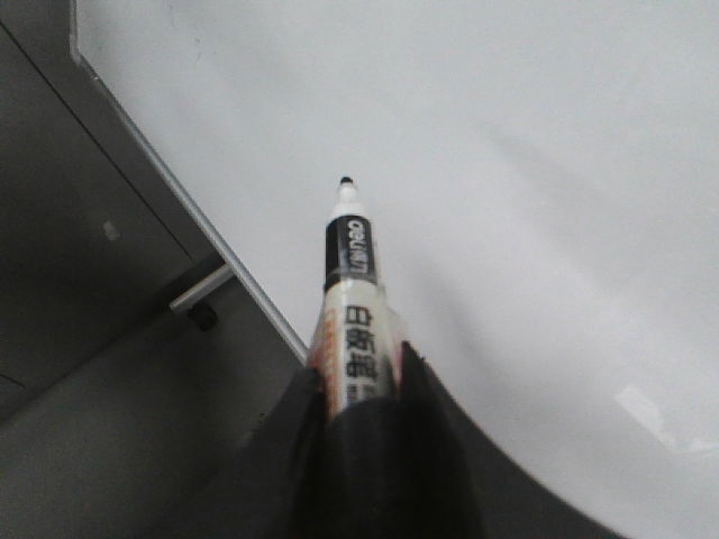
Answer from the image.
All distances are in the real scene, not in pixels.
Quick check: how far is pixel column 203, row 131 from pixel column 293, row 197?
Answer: 13.8 cm
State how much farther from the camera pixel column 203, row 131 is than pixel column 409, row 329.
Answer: 14.4 cm
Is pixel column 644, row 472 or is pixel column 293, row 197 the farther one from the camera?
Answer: Pixel column 293, row 197
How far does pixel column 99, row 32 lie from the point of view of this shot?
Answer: 62.2 cm
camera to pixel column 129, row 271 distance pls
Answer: 108.0 cm
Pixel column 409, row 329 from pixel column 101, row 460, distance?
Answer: 102.7 cm
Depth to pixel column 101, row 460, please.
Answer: 113.4 cm
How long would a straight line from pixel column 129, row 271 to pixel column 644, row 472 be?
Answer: 100.9 cm
